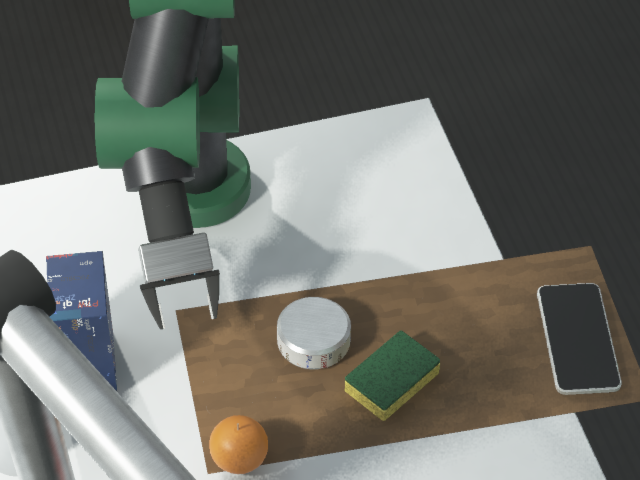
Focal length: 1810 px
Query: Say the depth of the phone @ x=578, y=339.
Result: about 2.11 m
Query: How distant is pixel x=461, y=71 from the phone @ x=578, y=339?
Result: about 1.26 m
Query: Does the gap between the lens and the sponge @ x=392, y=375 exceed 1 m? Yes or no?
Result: yes
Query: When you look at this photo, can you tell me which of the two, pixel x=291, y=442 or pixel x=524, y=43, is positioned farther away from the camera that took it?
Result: pixel x=524, y=43
